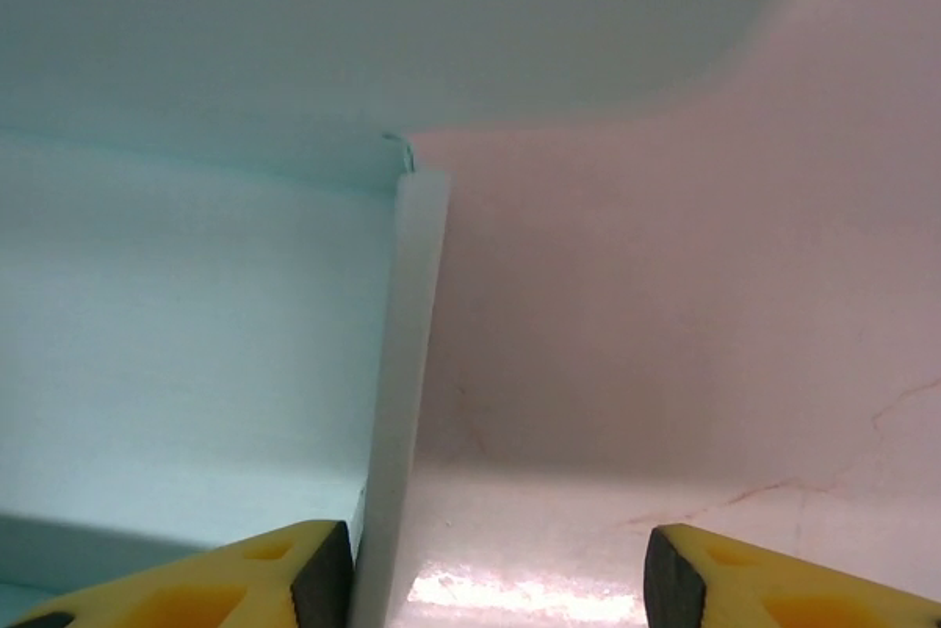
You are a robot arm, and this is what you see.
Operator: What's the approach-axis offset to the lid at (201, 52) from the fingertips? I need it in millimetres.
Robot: approx. 66 millimetres
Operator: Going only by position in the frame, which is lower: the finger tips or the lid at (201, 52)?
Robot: the finger tips
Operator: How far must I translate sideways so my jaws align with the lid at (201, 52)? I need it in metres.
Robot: left: 0.061 metres
